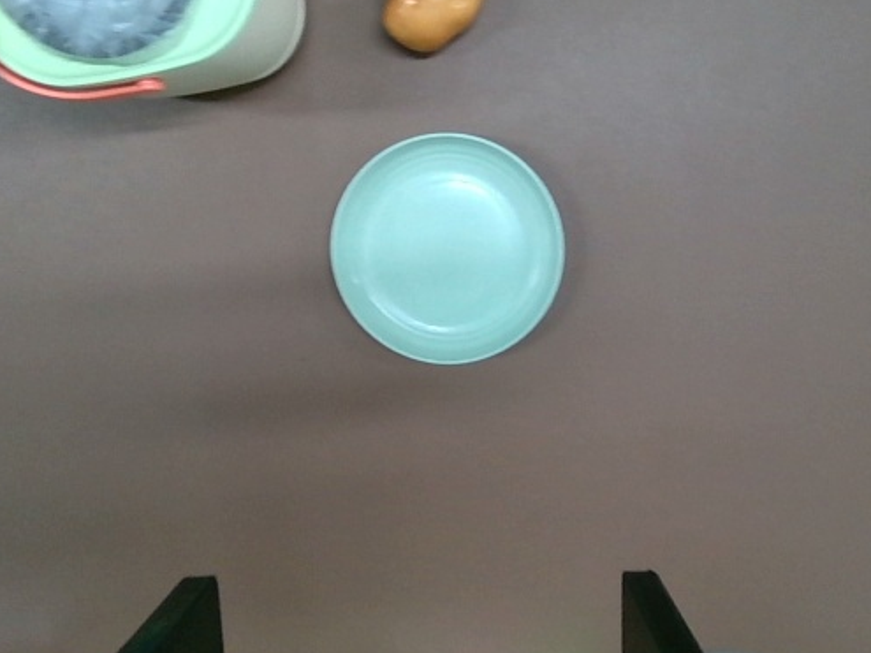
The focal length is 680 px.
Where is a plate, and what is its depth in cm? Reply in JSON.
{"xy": [449, 234], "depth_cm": 59.4}
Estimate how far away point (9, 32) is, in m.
0.404
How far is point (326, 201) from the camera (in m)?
0.598
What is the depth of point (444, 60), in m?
0.567
